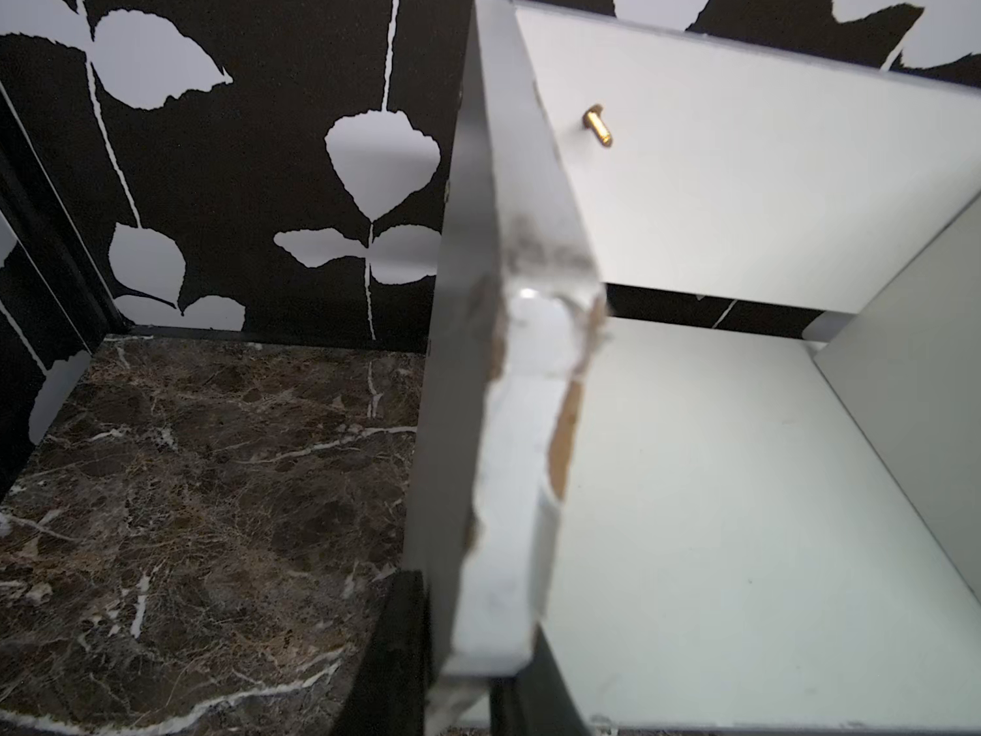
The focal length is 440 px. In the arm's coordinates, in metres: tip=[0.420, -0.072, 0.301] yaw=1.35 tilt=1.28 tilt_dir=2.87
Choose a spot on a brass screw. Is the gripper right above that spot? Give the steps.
Brass screw: at (594, 121)
Going straight down, the gripper lands at: (459, 590)
Offset right in the picture ≈ 0.034 m
Offset up in the picture ≈ 0.113 m
Picture right, in the arm's axes = (cos(yaw), sin(yaw)) = (cos(1.35), sin(1.35)) = (0.219, 0.976)
Picture up, in the arm's axes = (-sin(yaw), cos(yaw)) = (-0.976, 0.219)
Move = offset right · picture right + offset up · picture up = 0.034 · (0.219, 0.976) + 0.113 · (-0.976, 0.219) = (-0.103, 0.058) m
Goal = tip + move = (0.420, -0.072) + (-0.103, 0.058) = (0.317, -0.014) m
Length of the move = √((-0.103)² + 0.058²) = 0.118 m
Lined up (within 0.02 m)? 0.118 ≥ 0.02, so no
